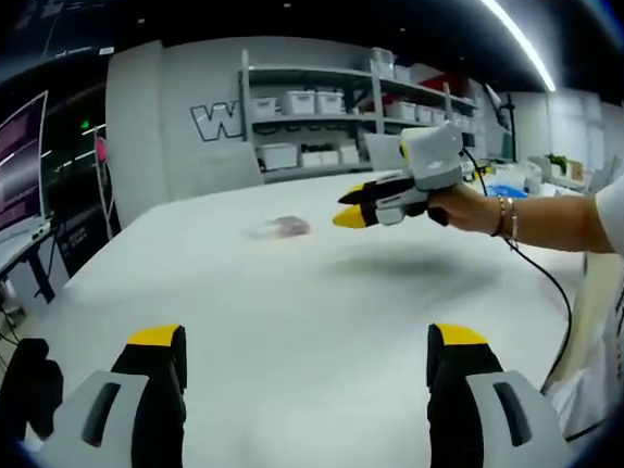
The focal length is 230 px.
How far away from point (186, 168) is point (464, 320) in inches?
129.57

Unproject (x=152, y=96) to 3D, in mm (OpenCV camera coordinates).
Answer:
(-2025, -1757, 2024)

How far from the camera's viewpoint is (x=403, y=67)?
9.491 ft

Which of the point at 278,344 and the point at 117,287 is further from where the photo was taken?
the point at 117,287

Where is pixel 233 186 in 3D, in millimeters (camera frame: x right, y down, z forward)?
(-527, -319, 1461)

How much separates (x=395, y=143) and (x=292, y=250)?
1.61 meters

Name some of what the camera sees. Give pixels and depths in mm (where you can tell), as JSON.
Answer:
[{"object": "black cable", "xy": [554, 282]}, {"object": "desk", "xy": [279, 282], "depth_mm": 300}, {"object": "small clear resealable bag", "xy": [286, 225]}, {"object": "white table", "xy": [279, 326], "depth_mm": 221}]

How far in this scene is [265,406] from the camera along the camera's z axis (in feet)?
0.44

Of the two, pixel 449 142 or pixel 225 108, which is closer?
pixel 449 142

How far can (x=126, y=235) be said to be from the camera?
0.57 metres

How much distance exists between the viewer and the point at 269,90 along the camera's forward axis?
8.936ft

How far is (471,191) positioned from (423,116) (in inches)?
150.01

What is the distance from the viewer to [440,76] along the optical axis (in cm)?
364.6

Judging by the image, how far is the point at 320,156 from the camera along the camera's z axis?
3.06 m

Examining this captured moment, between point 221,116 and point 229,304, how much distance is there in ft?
10.67

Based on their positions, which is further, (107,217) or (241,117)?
(241,117)

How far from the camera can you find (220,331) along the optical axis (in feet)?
0.69

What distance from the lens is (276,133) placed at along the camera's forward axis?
10.273 ft
